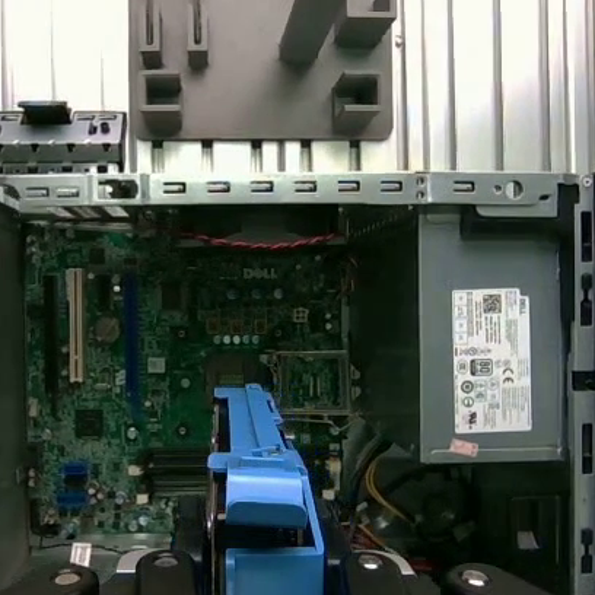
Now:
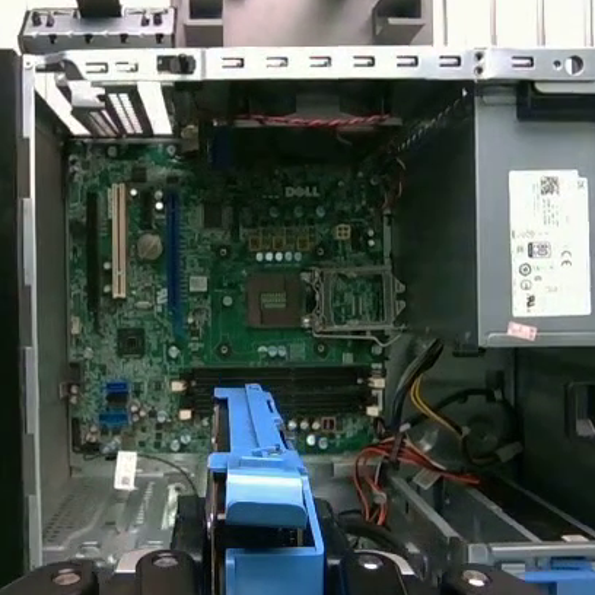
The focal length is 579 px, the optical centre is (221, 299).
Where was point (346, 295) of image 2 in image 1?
[304, 376]
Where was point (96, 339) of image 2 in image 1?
[55, 421]
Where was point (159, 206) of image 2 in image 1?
[117, 289]
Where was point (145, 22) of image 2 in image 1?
[92, 130]
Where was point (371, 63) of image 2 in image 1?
[312, 188]
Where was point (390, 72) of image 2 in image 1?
[331, 196]
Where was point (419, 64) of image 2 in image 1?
[360, 189]
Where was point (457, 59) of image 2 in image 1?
[398, 183]
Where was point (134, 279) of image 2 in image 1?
[93, 360]
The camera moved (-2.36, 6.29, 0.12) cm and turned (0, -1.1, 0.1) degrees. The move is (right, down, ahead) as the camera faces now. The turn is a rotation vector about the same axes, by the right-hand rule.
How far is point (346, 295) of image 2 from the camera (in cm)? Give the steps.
Same point in image 1: (304, 376)
Lens distortion: small
With the camera's turn undone = (304, 376) rotated by (0, 1.1, -0.1) degrees = (316, 376)
Parallax in y = 376 - 295 = 81 px
Pixels from centre = 376 - 299 = 77 px
Depth = (focal length * move down - pixels from centre * move ahead) / parallax = (579 * 6.29 - 77 * 0.12) / 81 = (3641.91 - 9.24) / 81 = 3632.67 / 81 = 44.8 cm
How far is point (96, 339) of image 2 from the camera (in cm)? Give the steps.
Same point in image 1: (55, 421)
Lens distortion: small
With the camera's turn undone = (55, 421) rotated by (0, 1.1, -0.1) degrees = (67, 421)
Parallax in y = 421 - 339 = 82 px
Pixels from centre = 421 - 299 = 122 px
Depth = (focal length * move down - pixels from centre * move ahead) / parallax = (579 * 6.29 - 122 * 0.12) / 82 = (3641.91 - 14.64) / 82 = 3627.27 / 82 = 44.2 cm
